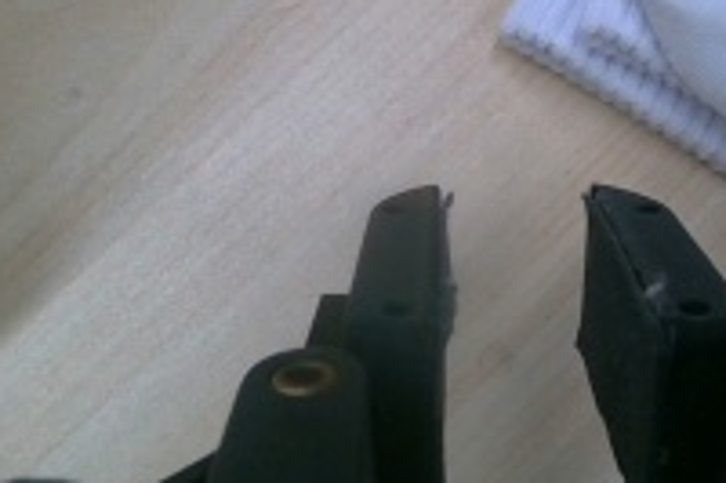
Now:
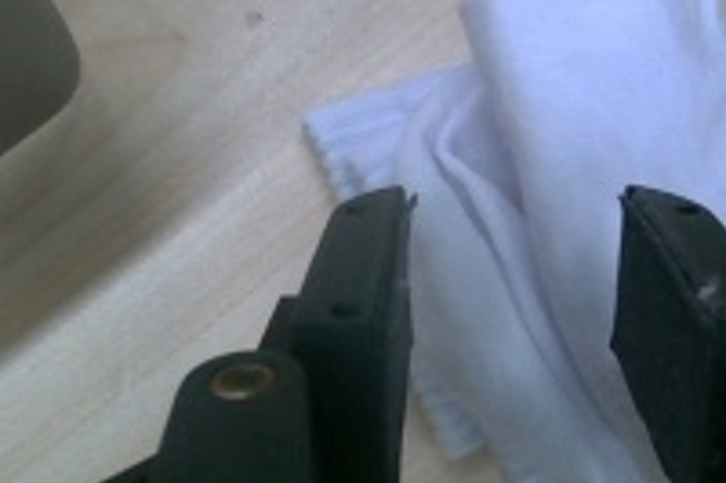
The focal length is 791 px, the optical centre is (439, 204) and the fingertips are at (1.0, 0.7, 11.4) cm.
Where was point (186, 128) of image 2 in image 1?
out of view
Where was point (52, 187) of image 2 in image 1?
out of view
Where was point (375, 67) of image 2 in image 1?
[217, 138]
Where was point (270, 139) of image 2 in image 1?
[102, 231]
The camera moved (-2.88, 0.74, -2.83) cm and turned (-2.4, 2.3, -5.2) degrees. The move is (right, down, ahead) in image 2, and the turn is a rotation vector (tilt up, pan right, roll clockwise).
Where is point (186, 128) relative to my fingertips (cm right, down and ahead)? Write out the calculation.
In image 1: out of view, so can't triangulate
Estimated depth ≈ 15.3 cm
Right of the camera = (x - centre x) × depth / focal length = (186 - 439) × 15.3 / 791 = -4.9 cm
Down from the camera = (y - centre y) × depth / focal length = (128 - 204) × 15.3 / 791 = -1.5 cm
Offset = (right, down, depth) - fingertips = (-4.9, -1.5, 15.3) - (1.0, 0.7, 11.4) = (-5.9, -2.2, 3.9) cm
If I closed now, would that point be between the fingertips? no
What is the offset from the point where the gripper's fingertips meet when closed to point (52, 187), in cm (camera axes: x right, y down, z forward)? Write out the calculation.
In image 1: out of view, so can't triangulate
Estimated depth ≈ 14.7 cm
Right of the camera = (x - centre x) × depth / focal length = (52 - 439) × 14.7 / 791 = -7.2 cm
Down from the camera = (y - centre y) × depth / focal length = (187 - 204) × 14.7 / 791 = -0.3 cm
Offset = (right, down, depth) - fingertips = (-7.2, -0.3, 14.7) - (1.0, 0.7, 11.4) = (-8.2, -1.0, 3.3) cm
If I closed now, would that point be between the fingertips? no
